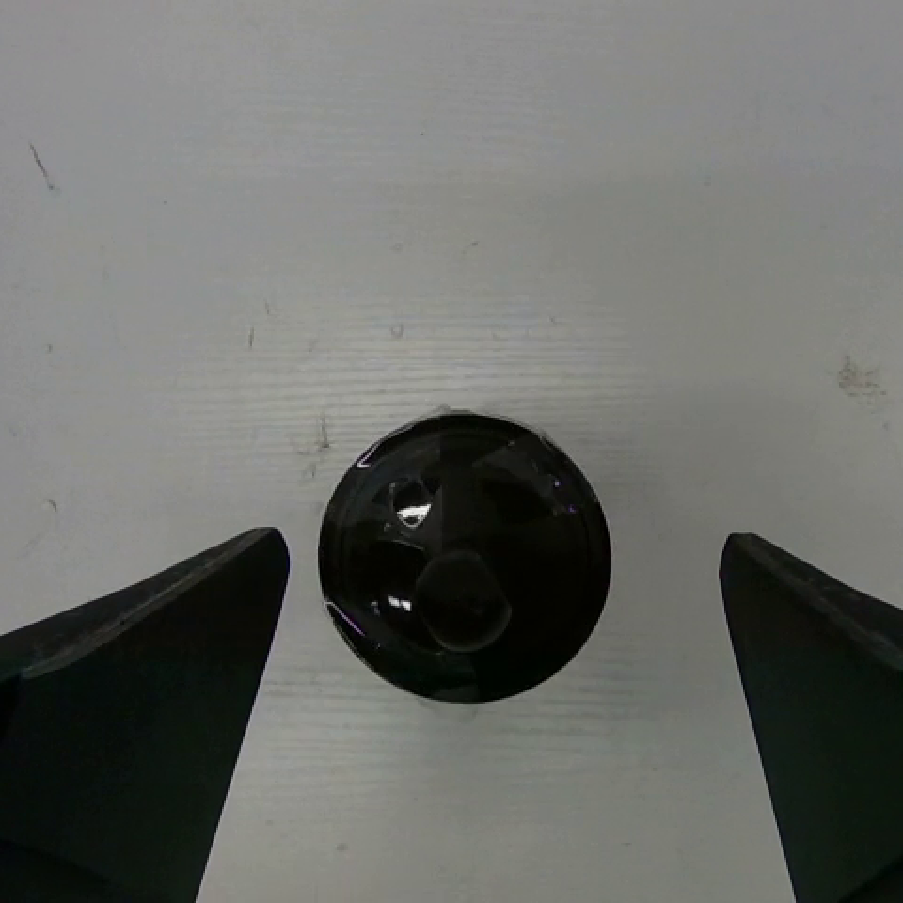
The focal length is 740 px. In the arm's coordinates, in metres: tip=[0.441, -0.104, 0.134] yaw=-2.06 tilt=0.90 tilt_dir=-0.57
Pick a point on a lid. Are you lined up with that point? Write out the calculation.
Lid: at (465, 559)
Going straight down, the gripper lands at: (501, 547)
Offset right in the picture ≈ -0.008 m
Offset up in the picture ≈ -0.001 m
Picture right, in the arm's axes = (cos(yaw), sin(yaw)) = (cos(-2.06), sin(-2.06)) = (-0.470, -0.883)
Picture up, in the arm's axes = (-sin(yaw), cos(yaw)) = (0.883, -0.470)
Move = offset right × picture right + offset up × picture up = -0.008 × (-0.470, -0.883) + (-0.001) × (0.883, -0.470) = (0.003, 0.008) m
Goal = tip + move = (0.441, -0.104) + (0.003, 0.008) = (0.444, -0.096) m
Distance to move = √(0.003² + 0.008²) = 0.009 m
Lined up (within 0.02 m)? 0.009 < 0.02, so yes
